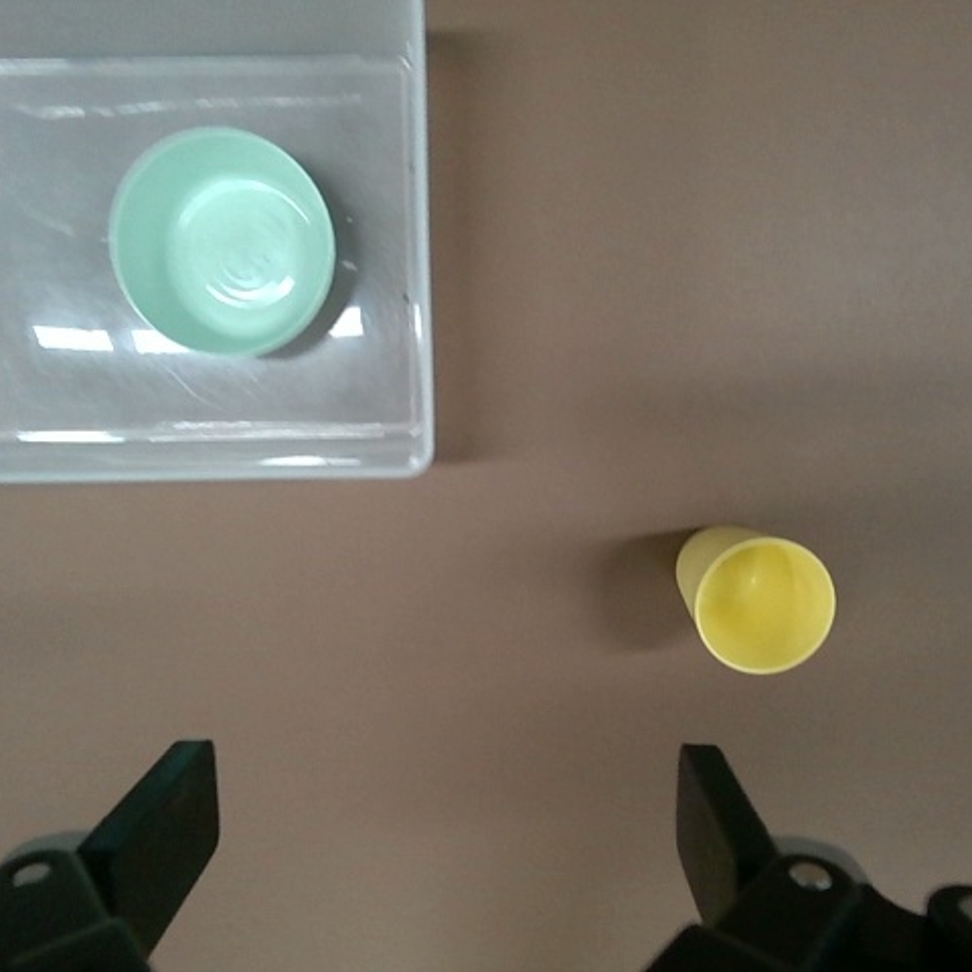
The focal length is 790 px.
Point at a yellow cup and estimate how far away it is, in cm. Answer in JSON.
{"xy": [758, 592], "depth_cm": 48.4}
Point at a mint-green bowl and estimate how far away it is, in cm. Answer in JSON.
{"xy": [221, 244], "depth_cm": 46.4}
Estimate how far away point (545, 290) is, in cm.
47.4
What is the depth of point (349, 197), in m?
0.461
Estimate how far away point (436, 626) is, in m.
0.507
